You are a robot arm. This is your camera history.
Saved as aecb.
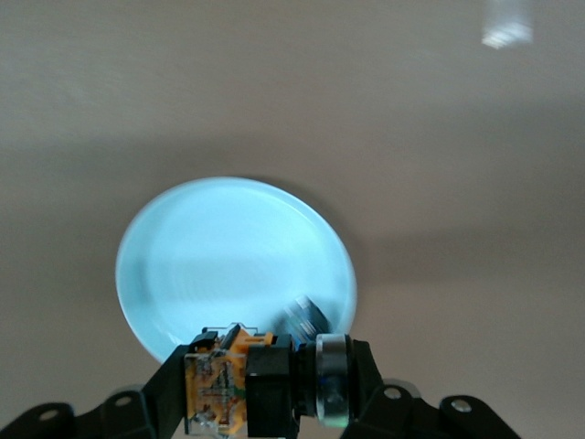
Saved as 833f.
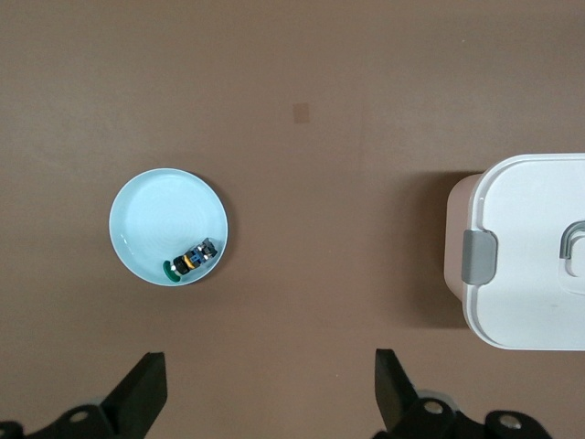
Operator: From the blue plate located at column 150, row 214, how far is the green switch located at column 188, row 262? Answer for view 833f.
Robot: 0.105 metres
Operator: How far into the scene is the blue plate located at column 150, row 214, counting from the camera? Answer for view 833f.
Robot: 0.563 metres
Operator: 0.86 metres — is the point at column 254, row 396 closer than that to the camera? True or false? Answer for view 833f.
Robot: true
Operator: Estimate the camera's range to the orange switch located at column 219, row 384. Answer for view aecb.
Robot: 0.136 metres
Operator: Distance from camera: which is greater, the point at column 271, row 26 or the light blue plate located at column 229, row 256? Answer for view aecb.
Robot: the light blue plate located at column 229, row 256
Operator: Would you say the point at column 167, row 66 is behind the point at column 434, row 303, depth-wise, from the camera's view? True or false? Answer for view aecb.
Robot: false
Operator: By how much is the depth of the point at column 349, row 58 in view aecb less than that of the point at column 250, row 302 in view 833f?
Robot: 0.341 metres
